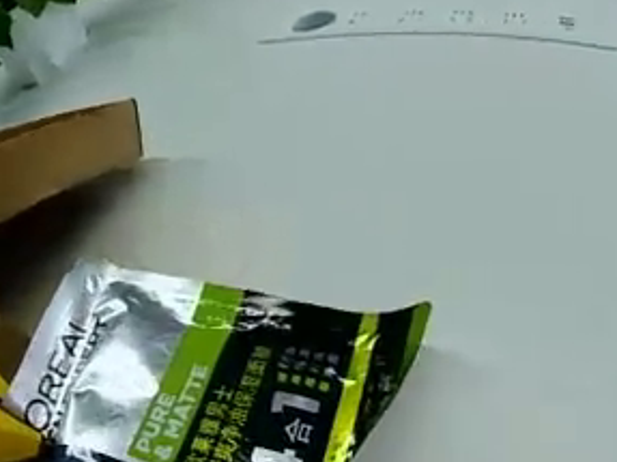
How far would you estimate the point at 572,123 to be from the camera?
0.21m

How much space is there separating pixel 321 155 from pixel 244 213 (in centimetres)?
5.3

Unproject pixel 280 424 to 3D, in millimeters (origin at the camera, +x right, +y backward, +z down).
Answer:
(-9, -135, 61)

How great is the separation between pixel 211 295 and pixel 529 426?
0.13 meters

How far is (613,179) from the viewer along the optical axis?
183 millimetres

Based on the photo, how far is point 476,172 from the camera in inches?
8.16

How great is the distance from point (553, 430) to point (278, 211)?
160 millimetres

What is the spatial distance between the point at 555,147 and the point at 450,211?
0.07m

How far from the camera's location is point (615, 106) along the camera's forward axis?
0.703 feet

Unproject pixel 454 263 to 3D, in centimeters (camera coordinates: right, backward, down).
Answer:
(6.0, -17.9, 1.2)

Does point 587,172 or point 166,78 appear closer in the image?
point 587,172

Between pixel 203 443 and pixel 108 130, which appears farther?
pixel 108 130

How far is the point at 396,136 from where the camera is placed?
24.0 centimetres

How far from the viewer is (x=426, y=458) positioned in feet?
0.43

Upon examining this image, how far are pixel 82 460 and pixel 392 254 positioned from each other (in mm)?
148

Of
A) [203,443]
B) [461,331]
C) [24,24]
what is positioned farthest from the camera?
[24,24]

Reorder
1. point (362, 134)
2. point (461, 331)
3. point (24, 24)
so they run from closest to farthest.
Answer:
point (461, 331) → point (362, 134) → point (24, 24)

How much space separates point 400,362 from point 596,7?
357mm

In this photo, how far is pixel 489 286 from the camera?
16.7cm

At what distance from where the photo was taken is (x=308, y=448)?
128 mm

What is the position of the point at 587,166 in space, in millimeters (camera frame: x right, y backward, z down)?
(136, -192, -37)

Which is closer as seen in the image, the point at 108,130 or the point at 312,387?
the point at 312,387

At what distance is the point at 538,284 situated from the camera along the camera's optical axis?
0.16 meters
